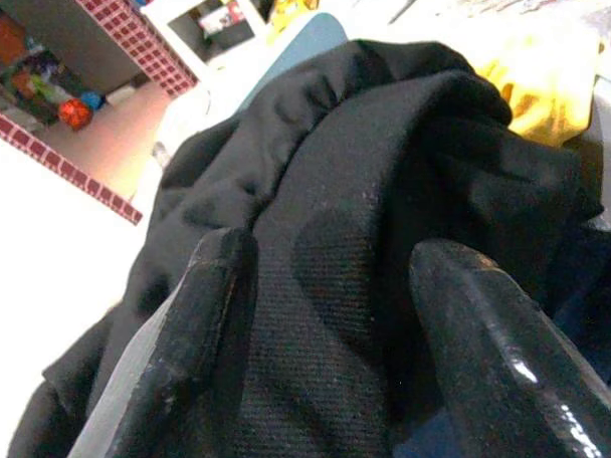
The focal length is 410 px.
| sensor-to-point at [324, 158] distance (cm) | 14.5 |
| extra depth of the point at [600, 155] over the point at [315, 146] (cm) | 14.1 |
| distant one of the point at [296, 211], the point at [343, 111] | point at [343, 111] |
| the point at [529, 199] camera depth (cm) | 16.0 |
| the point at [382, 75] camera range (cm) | 20.4 |
